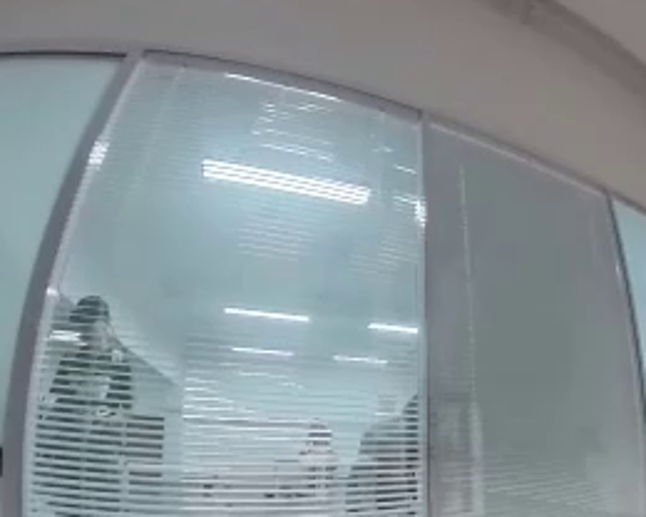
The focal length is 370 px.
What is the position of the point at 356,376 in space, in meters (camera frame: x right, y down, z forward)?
(0.084, 0.316, 0.978)

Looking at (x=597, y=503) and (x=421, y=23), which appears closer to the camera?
(x=597, y=503)

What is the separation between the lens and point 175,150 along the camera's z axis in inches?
47.46

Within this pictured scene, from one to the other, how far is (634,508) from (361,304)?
133.2cm

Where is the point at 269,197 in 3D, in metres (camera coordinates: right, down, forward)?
(-0.162, -0.185, 1.186)

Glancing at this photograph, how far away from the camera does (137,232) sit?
106.2cm

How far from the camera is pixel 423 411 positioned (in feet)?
3.148

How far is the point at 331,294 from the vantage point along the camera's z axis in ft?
3.534

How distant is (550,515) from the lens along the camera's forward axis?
0.847 metres

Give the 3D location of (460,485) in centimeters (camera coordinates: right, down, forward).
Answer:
(37.2, 63.6, 86.9)

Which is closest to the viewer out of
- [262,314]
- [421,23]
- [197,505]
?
[197,505]

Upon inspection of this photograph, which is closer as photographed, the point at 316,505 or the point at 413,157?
the point at 316,505

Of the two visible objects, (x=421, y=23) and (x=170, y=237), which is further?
(x=421, y=23)

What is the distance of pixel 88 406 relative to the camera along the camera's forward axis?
83.8 cm

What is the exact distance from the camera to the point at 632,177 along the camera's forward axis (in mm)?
1749

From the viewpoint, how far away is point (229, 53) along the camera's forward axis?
1.440 metres

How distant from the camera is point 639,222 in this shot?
5.203ft

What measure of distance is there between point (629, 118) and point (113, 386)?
123.79 inches

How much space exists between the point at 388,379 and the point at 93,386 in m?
0.769

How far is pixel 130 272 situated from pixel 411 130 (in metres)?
1.082

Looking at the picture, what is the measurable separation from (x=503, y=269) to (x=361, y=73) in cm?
97.7

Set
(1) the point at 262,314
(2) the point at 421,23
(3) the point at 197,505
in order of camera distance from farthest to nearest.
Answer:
(2) the point at 421,23 > (1) the point at 262,314 > (3) the point at 197,505

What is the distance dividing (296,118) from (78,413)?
1111 mm
